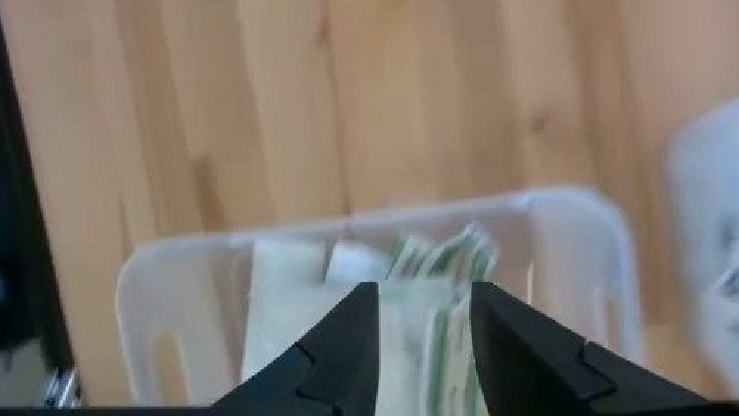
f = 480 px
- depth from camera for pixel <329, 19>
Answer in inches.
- The camera is 10.0 in from pixel <329, 19>.
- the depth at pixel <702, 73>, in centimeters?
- Estimated at 22.6 cm.
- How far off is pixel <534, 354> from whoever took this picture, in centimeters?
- 7.1 cm from the camera.
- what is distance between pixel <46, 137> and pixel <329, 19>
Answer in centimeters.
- The distance is about 17.7 cm.
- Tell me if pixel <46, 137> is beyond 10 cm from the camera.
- yep
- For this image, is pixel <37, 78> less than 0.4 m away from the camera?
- yep
